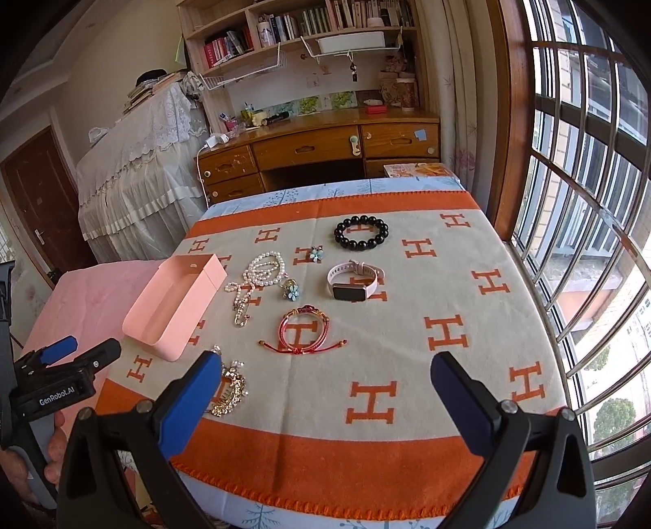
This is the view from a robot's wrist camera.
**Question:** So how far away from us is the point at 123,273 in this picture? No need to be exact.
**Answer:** Around 77 centimeters.

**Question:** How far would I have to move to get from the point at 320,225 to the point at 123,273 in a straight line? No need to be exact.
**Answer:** Around 88 centimeters.

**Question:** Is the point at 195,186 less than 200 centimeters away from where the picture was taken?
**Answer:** Yes.

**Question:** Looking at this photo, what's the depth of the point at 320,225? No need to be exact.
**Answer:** Around 45 centimeters.

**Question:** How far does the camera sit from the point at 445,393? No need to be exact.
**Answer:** Around 9 centimeters.

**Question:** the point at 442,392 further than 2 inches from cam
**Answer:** Yes.

